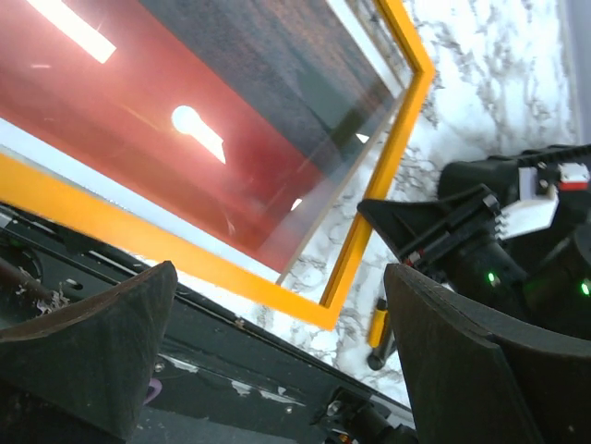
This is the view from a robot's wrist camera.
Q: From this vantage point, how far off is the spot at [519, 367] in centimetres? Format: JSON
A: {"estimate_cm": 6.1}
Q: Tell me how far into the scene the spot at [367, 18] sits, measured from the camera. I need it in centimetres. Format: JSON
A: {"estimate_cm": 36.1}
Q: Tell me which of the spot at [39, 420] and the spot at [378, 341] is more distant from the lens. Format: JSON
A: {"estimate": "spot at [378, 341]"}
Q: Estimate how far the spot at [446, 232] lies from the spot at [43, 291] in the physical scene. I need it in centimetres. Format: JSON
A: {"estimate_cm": 30.7}
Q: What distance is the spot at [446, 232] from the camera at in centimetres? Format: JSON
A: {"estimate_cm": 32.5}
